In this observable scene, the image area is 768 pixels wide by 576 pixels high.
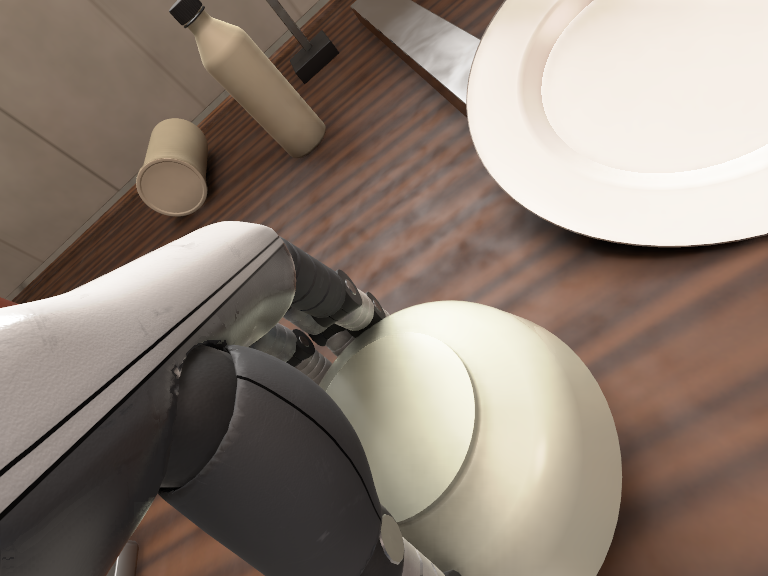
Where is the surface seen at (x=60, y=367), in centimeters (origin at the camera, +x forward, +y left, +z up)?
(7.6, 5.4, -1.3)

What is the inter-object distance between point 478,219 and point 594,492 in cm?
24.2

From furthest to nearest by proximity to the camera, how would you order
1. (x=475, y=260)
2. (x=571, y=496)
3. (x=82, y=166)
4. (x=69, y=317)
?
(x=82, y=166)
(x=475, y=260)
(x=571, y=496)
(x=69, y=317)

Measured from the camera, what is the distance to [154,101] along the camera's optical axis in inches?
36.69

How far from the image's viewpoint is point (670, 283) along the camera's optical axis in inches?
10.22

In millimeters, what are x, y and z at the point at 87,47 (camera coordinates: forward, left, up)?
(843, 557, 452)

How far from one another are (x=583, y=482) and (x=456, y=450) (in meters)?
0.049

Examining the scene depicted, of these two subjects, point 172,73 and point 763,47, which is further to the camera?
point 172,73

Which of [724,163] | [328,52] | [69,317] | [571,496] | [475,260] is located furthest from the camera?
[328,52]

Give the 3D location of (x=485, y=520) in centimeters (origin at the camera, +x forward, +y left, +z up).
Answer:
(16.5, -3.7, -8.6)

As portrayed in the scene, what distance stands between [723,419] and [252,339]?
0.220 meters

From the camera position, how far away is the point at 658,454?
221 mm

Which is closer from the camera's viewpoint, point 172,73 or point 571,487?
point 571,487

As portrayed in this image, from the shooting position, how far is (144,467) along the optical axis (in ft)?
0.264

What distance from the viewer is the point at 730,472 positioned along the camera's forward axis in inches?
7.96

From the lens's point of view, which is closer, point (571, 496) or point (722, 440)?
point (571, 496)

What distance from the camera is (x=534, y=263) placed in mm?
320

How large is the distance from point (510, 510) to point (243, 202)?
0.603 metres

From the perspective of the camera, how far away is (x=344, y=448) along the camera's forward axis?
11.1 centimetres

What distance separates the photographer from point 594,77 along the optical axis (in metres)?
0.326

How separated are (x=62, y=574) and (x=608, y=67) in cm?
38.8

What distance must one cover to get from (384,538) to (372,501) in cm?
1.2

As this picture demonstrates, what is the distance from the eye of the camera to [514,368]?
0.627ft
